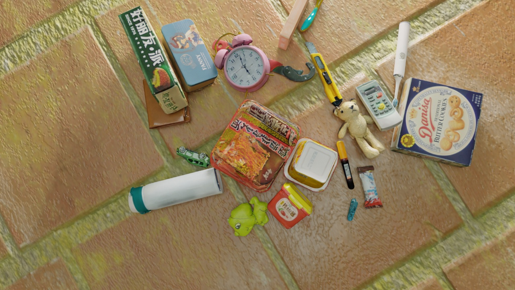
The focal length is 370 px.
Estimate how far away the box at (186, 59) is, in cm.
91.8
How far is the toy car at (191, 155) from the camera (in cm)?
91.0
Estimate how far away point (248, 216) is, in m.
0.881
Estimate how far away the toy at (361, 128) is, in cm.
89.1
